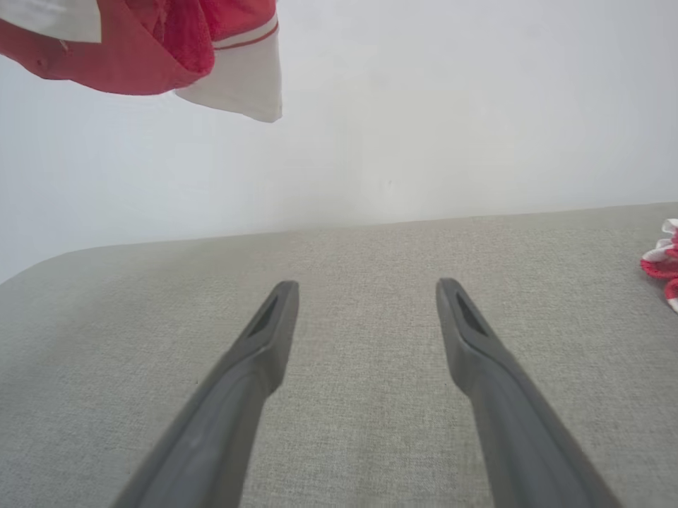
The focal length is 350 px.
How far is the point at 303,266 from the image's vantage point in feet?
1.208

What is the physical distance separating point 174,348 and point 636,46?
608 millimetres

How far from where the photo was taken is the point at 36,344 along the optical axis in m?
0.353

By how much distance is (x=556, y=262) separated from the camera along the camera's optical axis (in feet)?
0.916

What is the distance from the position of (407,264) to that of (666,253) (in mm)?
203

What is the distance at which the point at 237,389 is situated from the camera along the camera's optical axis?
0.074 m

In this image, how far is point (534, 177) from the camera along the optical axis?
49.3cm

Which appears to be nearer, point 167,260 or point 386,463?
point 386,463

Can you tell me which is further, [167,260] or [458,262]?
[167,260]

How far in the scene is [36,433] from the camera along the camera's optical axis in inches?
10.00

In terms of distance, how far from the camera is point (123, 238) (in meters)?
0.773

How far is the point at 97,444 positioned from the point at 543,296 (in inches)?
13.09

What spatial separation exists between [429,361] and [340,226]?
1.390ft

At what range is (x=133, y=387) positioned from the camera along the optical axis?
26.7cm

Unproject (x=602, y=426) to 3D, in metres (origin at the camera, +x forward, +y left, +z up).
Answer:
(0.159, -0.139, -0.091)

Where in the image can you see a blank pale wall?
[491, 106]

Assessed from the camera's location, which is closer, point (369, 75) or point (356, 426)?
point (356, 426)

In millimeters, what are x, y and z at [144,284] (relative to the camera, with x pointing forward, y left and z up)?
(409, 217, -35)
